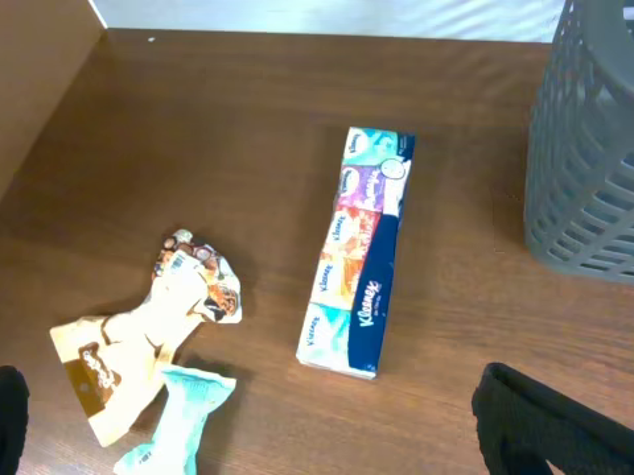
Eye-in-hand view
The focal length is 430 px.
Q1. If you average the pixel positions of the teal packet @ 201,389 and the Kleenex tissue pack @ 341,341, is the result to the right or left of the Kleenex tissue pack @ 341,341?
(A) right
(B) left
A1. B

Q2. If the arm was aimed at the teal packet @ 201,389 but stopped at the Kleenex tissue pack @ 341,341, on which side of its target did it miss, right or left?
(A) right
(B) left
A2. A

